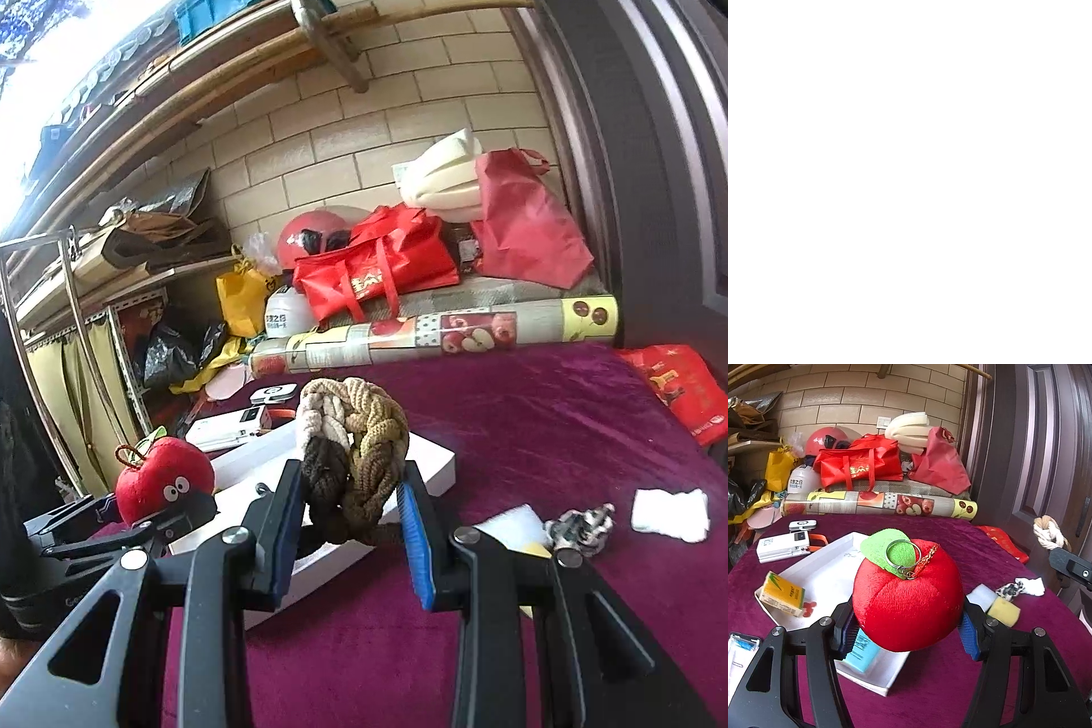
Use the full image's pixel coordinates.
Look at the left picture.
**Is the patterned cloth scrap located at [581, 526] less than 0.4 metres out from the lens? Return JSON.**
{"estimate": true}

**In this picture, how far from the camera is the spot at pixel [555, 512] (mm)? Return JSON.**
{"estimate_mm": 289}

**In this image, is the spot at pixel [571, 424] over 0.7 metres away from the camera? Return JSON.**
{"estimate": false}

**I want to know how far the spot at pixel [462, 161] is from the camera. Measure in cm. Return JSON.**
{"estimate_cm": 72.6}

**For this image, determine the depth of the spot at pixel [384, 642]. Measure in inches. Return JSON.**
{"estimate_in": 8.1}

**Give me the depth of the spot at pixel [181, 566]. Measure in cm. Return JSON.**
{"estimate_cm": 6.3}

